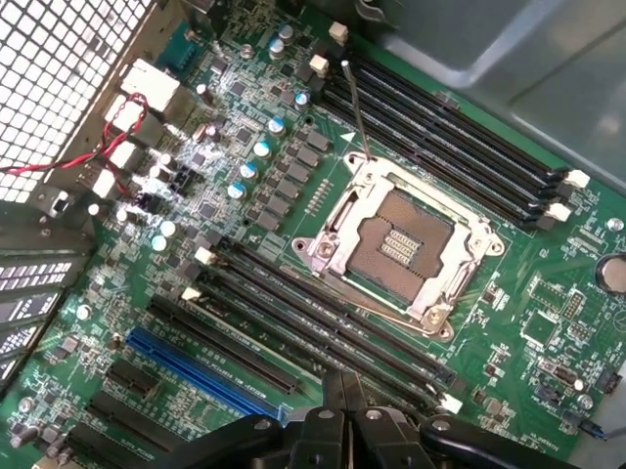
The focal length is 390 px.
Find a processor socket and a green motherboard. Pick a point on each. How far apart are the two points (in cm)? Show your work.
Processor socket: at (398, 248), depth ~ 21.5 cm
Green motherboard: at (533, 308), depth ~ 21.6 cm
Difference in the image plane ~ 8.4 cm
Depth difference = 21.6 - 21.5 = 0.1 cm
Distance = sqrt(difference in the image plane**2 + depth difference**2) = sqrt(8.4**2 + 0.1**2) = 8.4 cm
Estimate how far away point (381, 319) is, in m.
0.214
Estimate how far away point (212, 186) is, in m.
0.215
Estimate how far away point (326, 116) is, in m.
0.217
